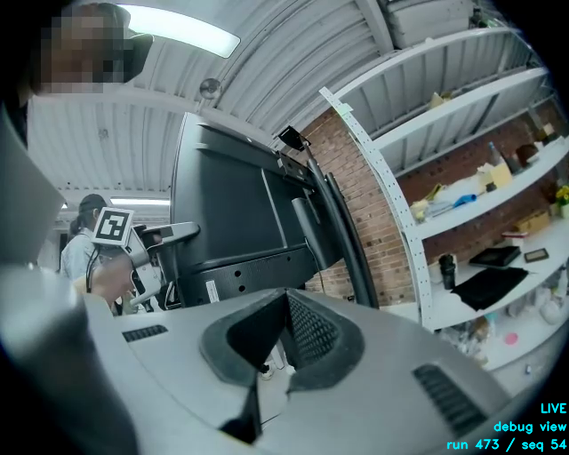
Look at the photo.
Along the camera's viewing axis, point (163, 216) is 2.95 meters out.
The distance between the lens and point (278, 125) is 1.76 meters.
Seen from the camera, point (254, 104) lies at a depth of 1.33 meters.
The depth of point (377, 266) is 1.04 meters.
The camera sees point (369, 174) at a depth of 1.06 meters.
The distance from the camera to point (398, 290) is 0.90 meters.
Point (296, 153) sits 1.63 meters from the camera.
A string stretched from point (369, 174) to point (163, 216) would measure 4.56 meters.
